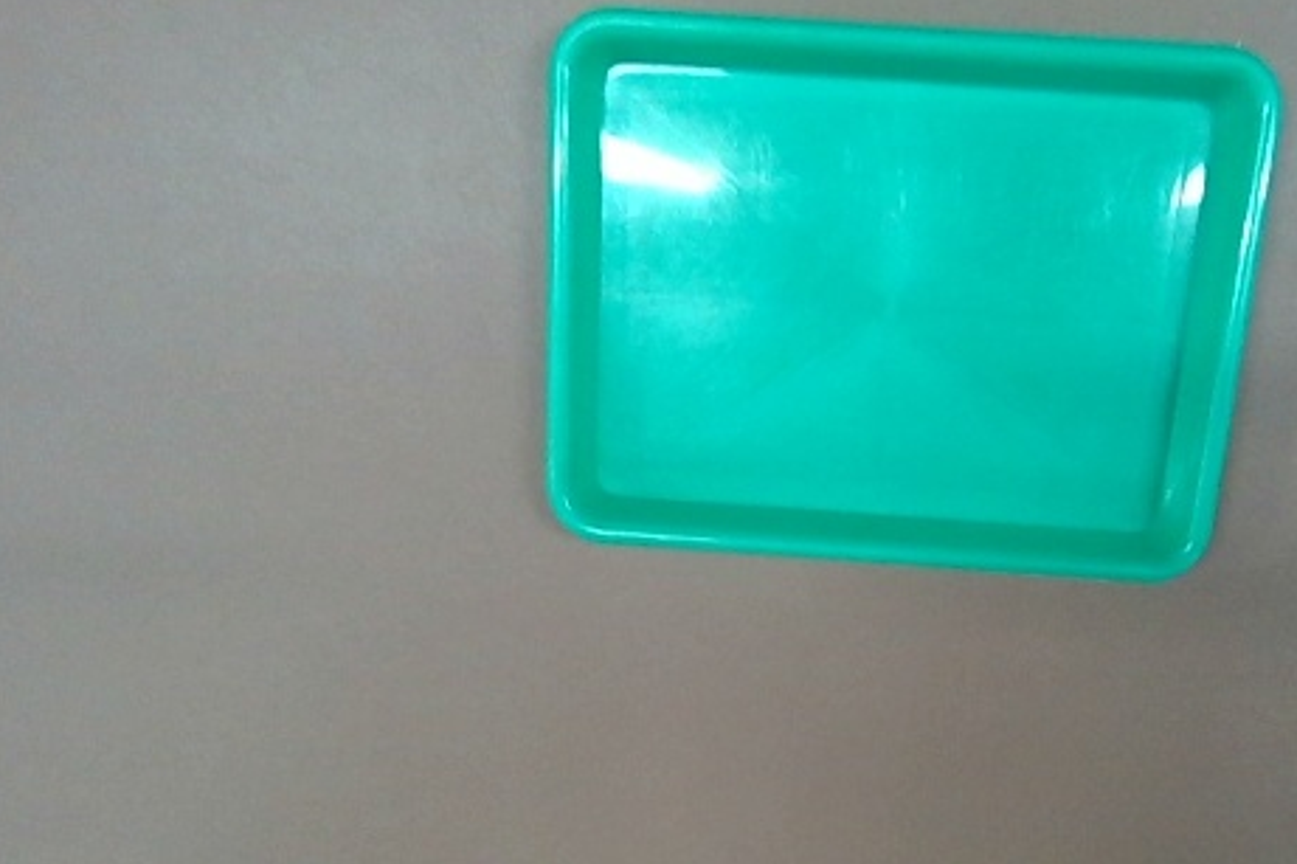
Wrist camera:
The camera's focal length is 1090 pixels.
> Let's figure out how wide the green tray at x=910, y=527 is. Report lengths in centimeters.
about 33.8 centimeters
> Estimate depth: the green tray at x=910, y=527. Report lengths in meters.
about 0.573 meters
